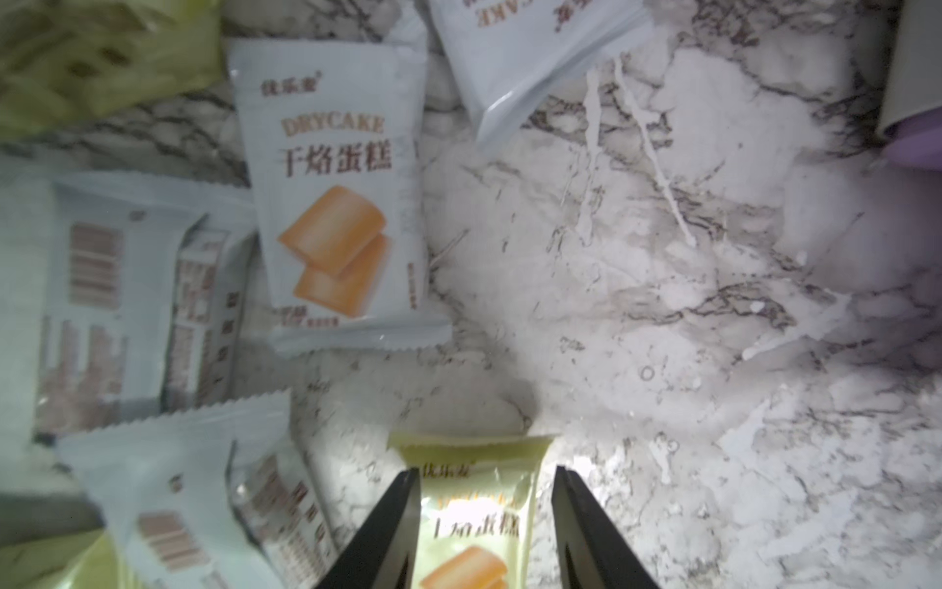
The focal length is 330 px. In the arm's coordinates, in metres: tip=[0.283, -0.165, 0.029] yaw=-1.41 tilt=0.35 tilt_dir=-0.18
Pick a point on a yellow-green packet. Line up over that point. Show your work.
Yellow-green packet: at (474, 521)
Where the gripper would land: (478, 471)
Error right in the picture ≈ -0.001 m
Error up in the picture ≈ -0.015 m
Picture right, in the arm's axes = (cos(yaw), sin(yaw)) = (cos(-1.41), sin(-1.41)) = (0.160, -0.987)
Picture up, in the arm's axes = (-sin(yaw), cos(yaw)) = (0.987, 0.160)
Move = error right × picture right + error up × picture up = -0.001 × (0.160, -0.987) + (-0.015) × (0.987, 0.160) = (-0.015, -0.001) m
New position = tip + move = (0.283, -0.165) + (-0.015, -0.001) = (0.268, -0.166) m
Length of the move = √((-0.015)² + (-0.001)²) = 0.015 m
Lined up already (within 0.02 m)? 0.015 < 0.02, so yes
